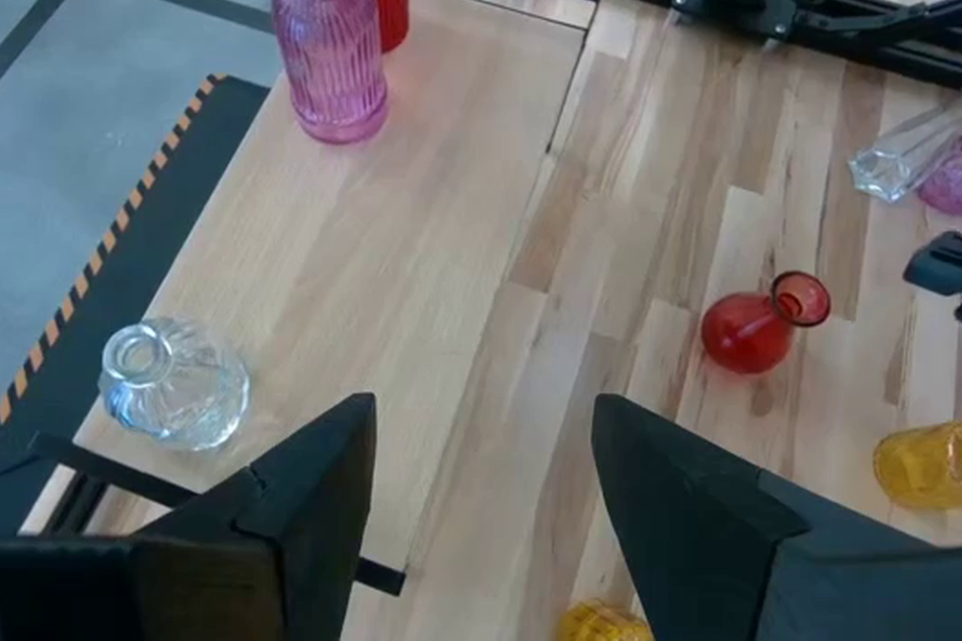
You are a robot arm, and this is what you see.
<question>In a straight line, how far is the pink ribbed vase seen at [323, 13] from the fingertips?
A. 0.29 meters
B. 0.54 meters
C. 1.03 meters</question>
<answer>A</answer>
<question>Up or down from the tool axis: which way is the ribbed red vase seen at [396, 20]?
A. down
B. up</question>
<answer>B</answer>
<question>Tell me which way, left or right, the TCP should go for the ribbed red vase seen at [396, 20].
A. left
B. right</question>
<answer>A</answer>
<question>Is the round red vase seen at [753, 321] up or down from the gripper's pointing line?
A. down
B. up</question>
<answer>A</answer>
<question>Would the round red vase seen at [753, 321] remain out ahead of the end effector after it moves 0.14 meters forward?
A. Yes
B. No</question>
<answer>A</answer>
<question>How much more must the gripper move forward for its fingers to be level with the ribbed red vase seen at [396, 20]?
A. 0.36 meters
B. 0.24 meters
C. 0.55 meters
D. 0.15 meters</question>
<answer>A</answer>
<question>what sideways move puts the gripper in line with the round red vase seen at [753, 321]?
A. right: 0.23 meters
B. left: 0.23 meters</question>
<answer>A</answer>
